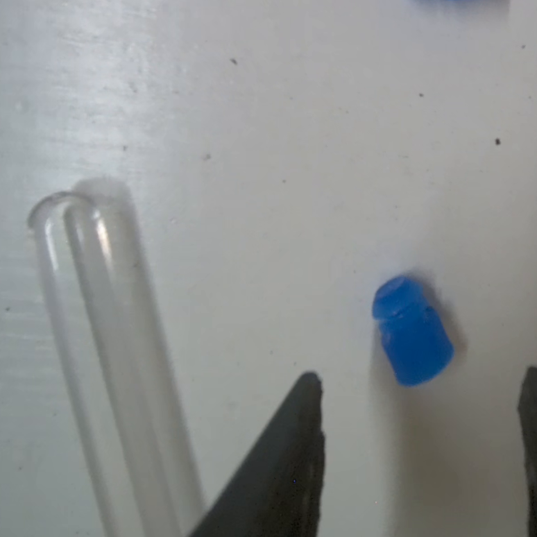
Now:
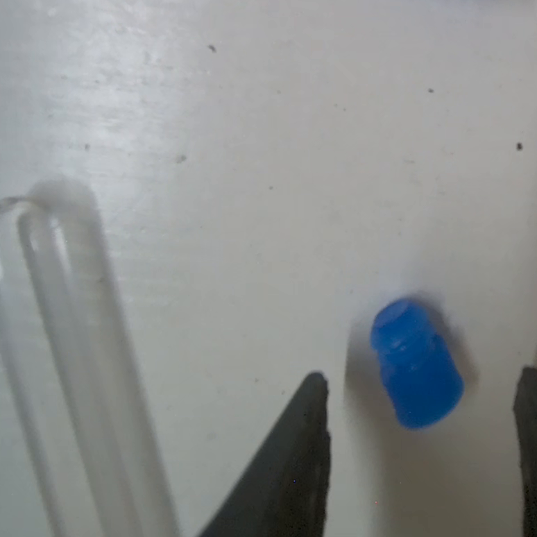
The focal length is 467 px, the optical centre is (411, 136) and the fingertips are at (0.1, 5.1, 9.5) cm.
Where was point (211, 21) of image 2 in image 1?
[233, 39]
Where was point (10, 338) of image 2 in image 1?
[61, 316]
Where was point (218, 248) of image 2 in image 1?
[238, 234]
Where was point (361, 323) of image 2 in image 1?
[364, 298]
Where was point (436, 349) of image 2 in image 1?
[429, 318]
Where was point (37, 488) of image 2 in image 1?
[76, 454]
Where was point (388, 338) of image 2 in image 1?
[387, 308]
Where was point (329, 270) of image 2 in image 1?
[336, 253]
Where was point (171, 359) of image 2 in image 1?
[196, 335]
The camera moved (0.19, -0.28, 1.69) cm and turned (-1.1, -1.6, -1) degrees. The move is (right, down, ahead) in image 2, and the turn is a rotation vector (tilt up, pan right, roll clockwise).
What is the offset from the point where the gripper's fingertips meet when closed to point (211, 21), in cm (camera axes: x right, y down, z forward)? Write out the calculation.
Same point in image 1: (233, 39)
Lens distortion: small
Without the rotation = (233, 39) rotated by (1.1, 1.6, 1) degrees = (249, 28)
Disparity in x = 249 - 211 = 38 px
Pixels from centre = 249 - 411 = -162 px
Depth = (focal length * move right - pixels from centre * move ahead) / disparity = (467 * 0.19 - (-162) * 1.69) / 38 = (88.73 - (-273.78)) / 38 = 362.51 / 38 = 9.5 cm
Right of the camera ~ -4.1 cm
Down from the camera ~ -2.2 cm
From the fingertips = (right, down, depth) - fingertips = (-4.1, -2.2, 9.5) - (0.1, 5.1, 9.5) = (-4.2, -7.3, 0.0) cm
Is that point where the fingertips would close? no
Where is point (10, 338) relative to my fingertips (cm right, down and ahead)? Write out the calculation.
Same point in image 1: (61, 316)
Lens distortion: small
Without the rotation = (61, 316) rotated by (1.1, 1.6, 1) degrees = (80, 296)
Disparity in x = 80 - 10 = 70 px
Pixels from centre = 80 - 411 = -331 px
Depth = (focal length * move right - pixels from centre * move ahead) / disparity = (467 * 0.19 - (-331) * 1.69) / 70 = (88.73 - (-559.39)) / 70 = 648.12 / 70 = 9.3 cm
Right of the camera ~ -8.0 cm
Down from the camera ~ 3.7 cm
From the fingertips = (right, down, depth) - fingertips = (-8.0, 3.7, 9.3) - (0.1, 5.1, 9.5) = (-8.1, -1.4, -0.2) cm
Is that point where the fingertips would close? no
